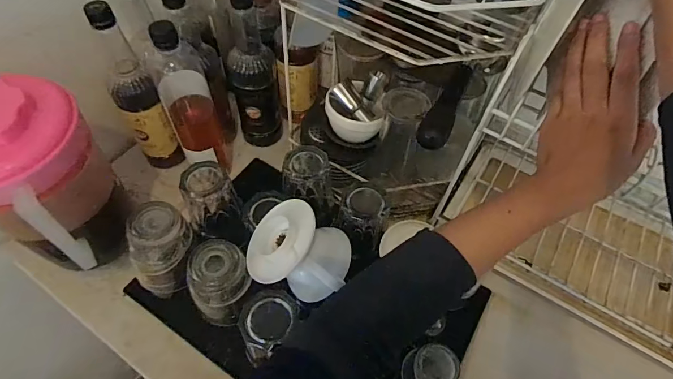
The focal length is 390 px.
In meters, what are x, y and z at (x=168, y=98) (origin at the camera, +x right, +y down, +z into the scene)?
(-0.230, -0.124, 0.537)

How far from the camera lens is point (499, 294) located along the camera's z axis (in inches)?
22.86

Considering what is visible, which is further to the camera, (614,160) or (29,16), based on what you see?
(29,16)

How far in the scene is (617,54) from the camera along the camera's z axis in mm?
322

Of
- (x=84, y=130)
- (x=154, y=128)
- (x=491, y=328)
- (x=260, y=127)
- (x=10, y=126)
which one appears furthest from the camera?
(x=260, y=127)

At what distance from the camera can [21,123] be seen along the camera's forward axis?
38.4 cm

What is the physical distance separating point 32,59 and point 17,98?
144 millimetres

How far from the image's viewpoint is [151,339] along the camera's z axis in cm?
54.0

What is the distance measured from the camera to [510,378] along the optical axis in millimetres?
516

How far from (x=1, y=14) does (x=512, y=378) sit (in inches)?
29.02

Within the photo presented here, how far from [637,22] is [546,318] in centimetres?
40.4

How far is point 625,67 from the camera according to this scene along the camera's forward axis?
0.320 metres

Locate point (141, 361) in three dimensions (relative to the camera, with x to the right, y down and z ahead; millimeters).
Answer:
(-262, 230, 527)

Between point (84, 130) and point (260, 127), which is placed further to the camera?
point (260, 127)

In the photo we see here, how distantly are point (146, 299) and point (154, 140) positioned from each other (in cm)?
24.9

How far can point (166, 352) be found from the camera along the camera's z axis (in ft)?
1.719

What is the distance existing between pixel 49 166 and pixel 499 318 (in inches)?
23.08

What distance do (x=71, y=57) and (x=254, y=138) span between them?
0.286m

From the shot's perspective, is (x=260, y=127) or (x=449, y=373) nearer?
(x=449, y=373)

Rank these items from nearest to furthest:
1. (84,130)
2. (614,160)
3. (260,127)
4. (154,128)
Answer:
(614,160) → (84,130) → (154,128) → (260,127)

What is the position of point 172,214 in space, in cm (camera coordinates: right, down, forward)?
(-19.5, 2.9, 46.8)

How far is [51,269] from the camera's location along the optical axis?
61.9 centimetres

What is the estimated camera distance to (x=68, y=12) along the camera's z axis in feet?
1.702
